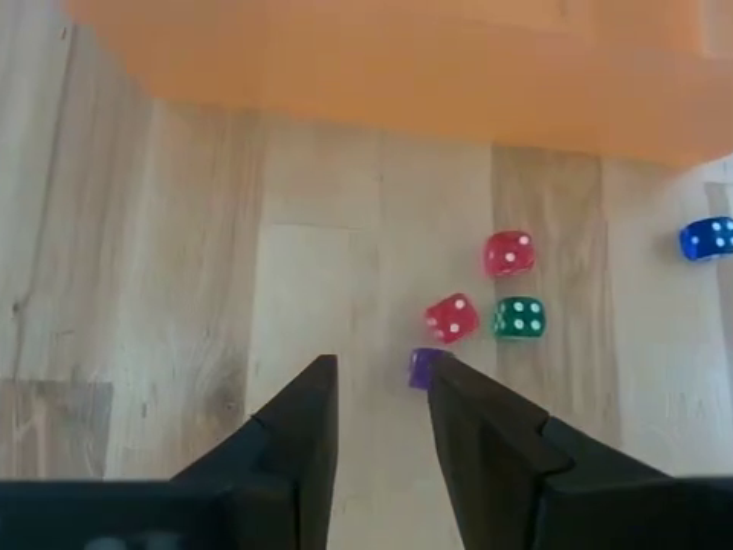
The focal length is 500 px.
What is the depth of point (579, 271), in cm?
18.6
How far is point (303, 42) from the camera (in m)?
0.145
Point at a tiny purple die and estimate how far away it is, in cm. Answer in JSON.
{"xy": [417, 365], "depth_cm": 16.6}
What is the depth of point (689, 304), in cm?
18.7
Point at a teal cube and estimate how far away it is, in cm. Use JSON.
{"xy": [518, 315], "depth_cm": 16.9}
